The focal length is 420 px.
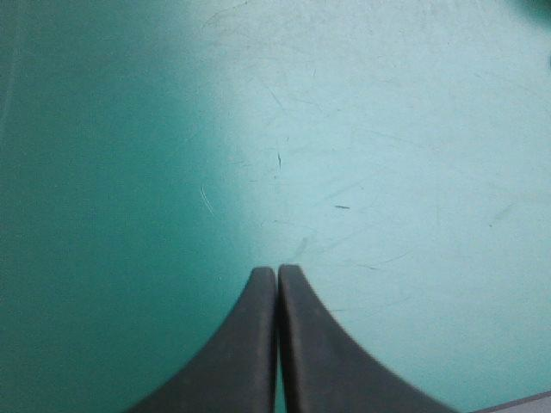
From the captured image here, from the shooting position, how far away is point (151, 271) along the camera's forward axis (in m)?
0.257

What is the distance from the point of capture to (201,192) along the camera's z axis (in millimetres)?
271

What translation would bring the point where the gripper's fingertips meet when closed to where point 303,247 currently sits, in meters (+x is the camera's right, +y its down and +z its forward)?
(0.018, 0.007, 0.141)

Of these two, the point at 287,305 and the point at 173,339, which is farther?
the point at 173,339

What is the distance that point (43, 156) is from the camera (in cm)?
27.7

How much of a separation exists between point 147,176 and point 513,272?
23.2 cm

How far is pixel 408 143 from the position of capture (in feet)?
0.924

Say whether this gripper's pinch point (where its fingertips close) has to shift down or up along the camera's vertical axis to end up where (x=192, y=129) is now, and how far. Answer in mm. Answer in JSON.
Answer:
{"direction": "up", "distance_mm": 69}

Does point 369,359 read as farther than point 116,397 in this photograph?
No

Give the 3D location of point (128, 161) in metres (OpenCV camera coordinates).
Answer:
(-0.093, -0.016, 0.277)

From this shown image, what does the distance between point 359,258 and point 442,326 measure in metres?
0.060

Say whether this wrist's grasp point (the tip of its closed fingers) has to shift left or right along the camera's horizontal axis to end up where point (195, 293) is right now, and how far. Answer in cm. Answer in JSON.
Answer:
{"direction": "left", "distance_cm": 4.7}

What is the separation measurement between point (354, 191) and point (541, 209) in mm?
117

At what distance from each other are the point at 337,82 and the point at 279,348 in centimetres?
22.3

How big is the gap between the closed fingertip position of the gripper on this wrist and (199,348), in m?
0.146

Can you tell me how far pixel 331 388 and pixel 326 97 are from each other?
246 millimetres

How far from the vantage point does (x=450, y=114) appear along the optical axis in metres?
0.288

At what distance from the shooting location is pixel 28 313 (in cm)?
24.9

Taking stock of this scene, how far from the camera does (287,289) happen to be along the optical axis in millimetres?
100

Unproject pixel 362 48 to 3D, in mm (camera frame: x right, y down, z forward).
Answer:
(64, -97, 302)

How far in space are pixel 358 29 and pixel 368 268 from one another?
6.67 inches

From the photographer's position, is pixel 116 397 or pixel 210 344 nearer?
pixel 210 344

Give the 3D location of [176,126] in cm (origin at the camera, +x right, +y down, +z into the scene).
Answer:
(-6.3, -4.0, 28.4)

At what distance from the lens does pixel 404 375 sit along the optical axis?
0.242 m

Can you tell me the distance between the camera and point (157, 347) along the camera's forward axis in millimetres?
244
